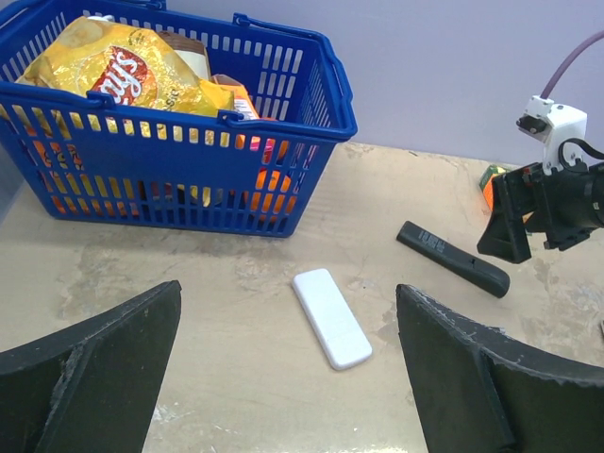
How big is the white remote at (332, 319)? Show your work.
Physical size ~ 12.9 cm
Edges: (309, 272), (355, 364)
Apparent size = sqrt((355 - 309)**2 + (364 - 272)**2) = 103 px
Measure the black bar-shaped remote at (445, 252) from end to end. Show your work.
Physical size ~ 18.0 cm
Edges: (402, 228), (508, 288)
Apparent size = sqrt((508 - 402)**2 + (288 - 228)**2) = 122 px
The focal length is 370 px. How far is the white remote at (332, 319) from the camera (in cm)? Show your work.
Depth = focal length * physical size / apparent size = 370 * 12.9 / 103 = 46.3 cm
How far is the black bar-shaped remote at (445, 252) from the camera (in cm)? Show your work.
Depth = focal length * physical size / apparent size = 370 * 18.0 / 122 = 54.6 cm
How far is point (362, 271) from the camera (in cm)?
53.5
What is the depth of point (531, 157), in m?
0.844
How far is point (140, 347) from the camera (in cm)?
11.0
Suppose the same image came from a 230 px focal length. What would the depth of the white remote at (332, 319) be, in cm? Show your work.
Depth = focal length * physical size / apparent size = 230 * 12.9 / 103 = 28.8 cm
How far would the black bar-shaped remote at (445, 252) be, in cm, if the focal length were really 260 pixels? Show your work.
Depth = focal length * physical size / apparent size = 260 * 18.0 / 122 = 38.4 cm
